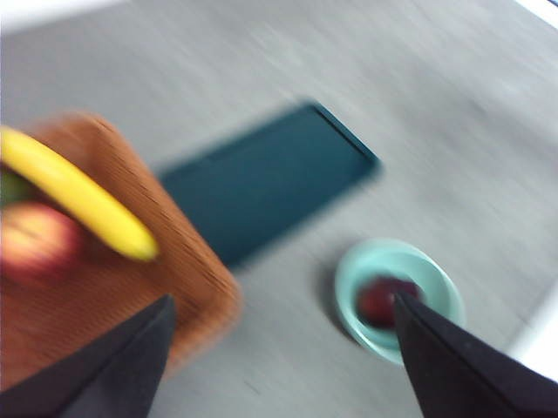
Prompt: The plum at x=385, y=300 and the bowl at x=436, y=296, which one is more close to the robot fingers? Return JSON.
Response: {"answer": "plum"}

